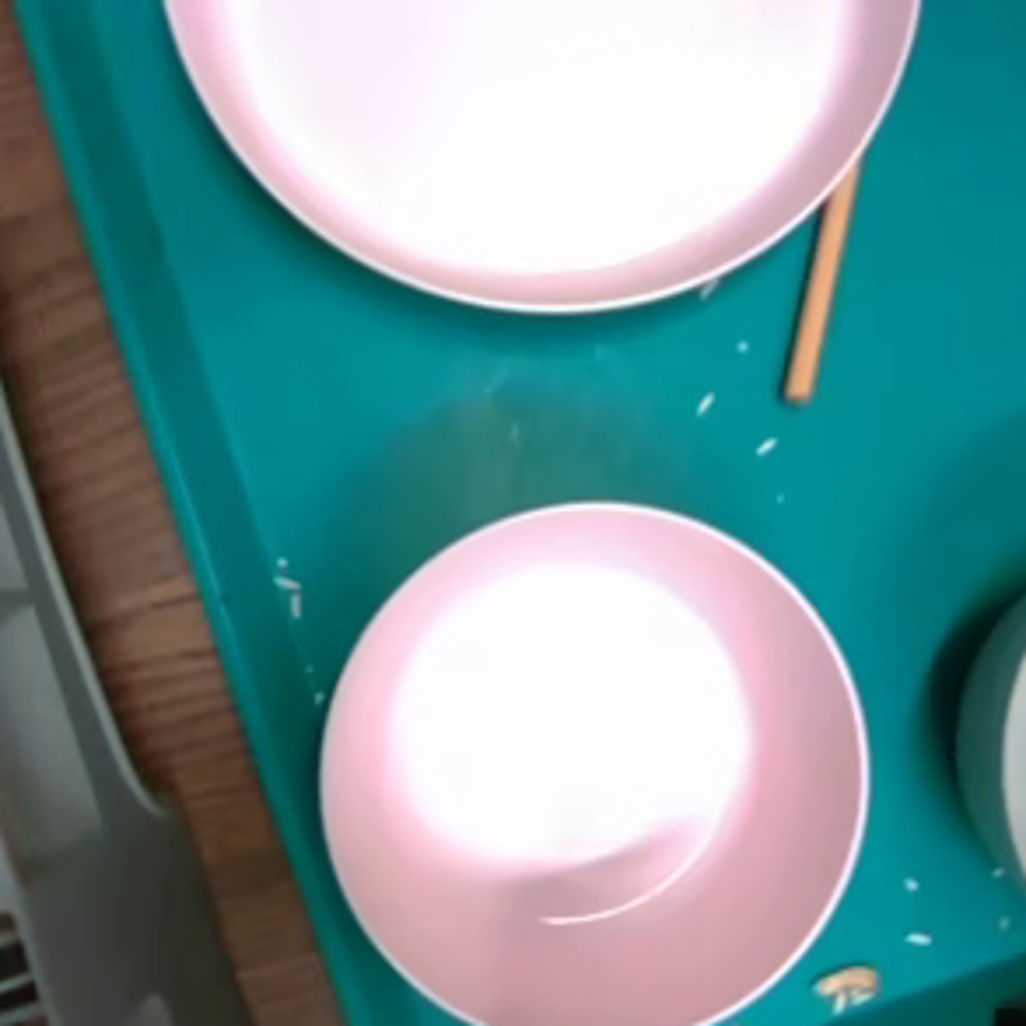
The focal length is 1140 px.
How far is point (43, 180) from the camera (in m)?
0.284
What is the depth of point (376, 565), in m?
0.289
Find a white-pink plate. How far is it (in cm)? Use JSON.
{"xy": [548, 155], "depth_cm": 28.9}
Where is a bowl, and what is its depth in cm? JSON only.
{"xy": [597, 747], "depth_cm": 29.1}
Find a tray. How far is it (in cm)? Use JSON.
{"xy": [369, 414], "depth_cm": 28.9}
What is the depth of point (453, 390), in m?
0.290
